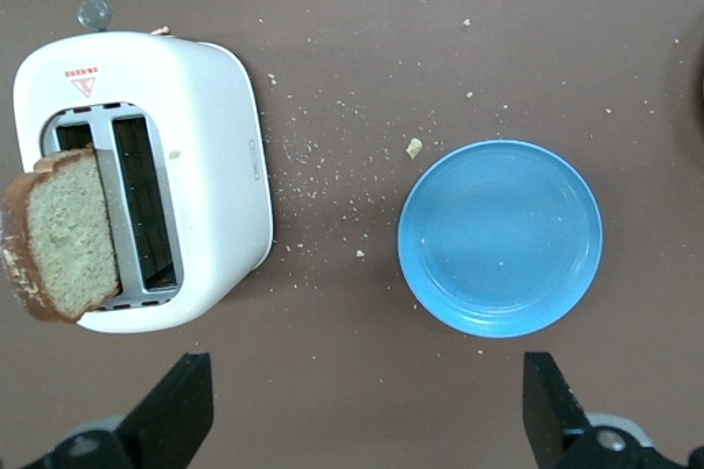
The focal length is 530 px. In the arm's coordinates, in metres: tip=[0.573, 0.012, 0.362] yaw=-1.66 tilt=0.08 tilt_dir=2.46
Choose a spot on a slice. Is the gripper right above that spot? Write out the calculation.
Slice: pixel (57, 254)
Going straight down, the gripper lands at: (409, 168)
Error right in the picture: about -0.216 m
Error up in the picture: about -0.017 m
Picture right, in the arm's axes = (cos(yaw), sin(yaw)) = (cos(-1.66), sin(-1.66)) = (-0.089, -0.996)
Picture up, in the arm's axes = (-sin(yaw), cos(yaw)) = (0.996, -0.089)
Move = error right * picture right + error up * picture up = -0.216 * (-0.089, -0.996) + (-0.017) * (0.996, -0.089) = (0.002, 0.217) m
Goal = tip + move = (0.573, 0.012) + (0.002, 0.217) = (0.575, 0.229) m
Length of the move = sqrt(0.002^2 + 0.217^2) = 0.217 m
Lined up (within 0.02 m)? 0.217 >= 0.02, so no
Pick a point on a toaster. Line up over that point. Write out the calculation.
Toaster: pixel (163, 104)
Going straight down, the gripper lands at: (409, 168)
Error right in the picture: about -0.165 m
Error up in the picture: about 0.075 m
Picture right, in the arm's axes = (cos(yaw), sin(yaw)) = (cos(-1.66), sin(-1.66)) = (-0.089, -0.996)
Picture up, in the arm's axes = (-sin(yaw), cos(yaw)) = (0.996, -0.089)
Move = error right * picture right + error up * picture up = -0.165 * (-0.089, -0.996) + 0.075 * (0.996, -0.089) = (0.089, 0.158) m
Goal = tip + move = (0.573, 0.012) + (0.089, 0.158) = (0.662, 0.170) m
Length of the move = sqrt(0.089^2 + 0.158^2) = 0.181 m
Lined up already (within 0.02 m)? 0.181 >= 0.02, so no
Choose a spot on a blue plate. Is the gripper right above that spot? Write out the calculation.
Blue plate: pixel (500, 227)
Going straight down, the gripper lands at: (409, 168)
Error right in the picture: about 0.090 m
Error up in the picture: about -0.060 m
Picture right, in the arm's axes = (cos(yaw), sin(yaw)) = (cos(-1.66), sin(-1.66)) = (-0.089, -0.996)
Picture up, in the arm's axes = (-sin(yaw), cos(yaw)) = (0.996, -0.089)
Move = error right * picture right + error up * picture up = 0.090 * (-0.089, -0.996) + (-0.060) * (0.996, -0.089) = (-0.068, -0.084) m
Goal = tip + move = (0.573, 0.012) + (-0.068, -0.084) = (0.505, -0.072) m
Length of the move = sqrt((-0.068)^2 + (-0.084)^2) = 0.108 m
Lined up (within 0.02 m)? 0.108 >= 0.02, so no
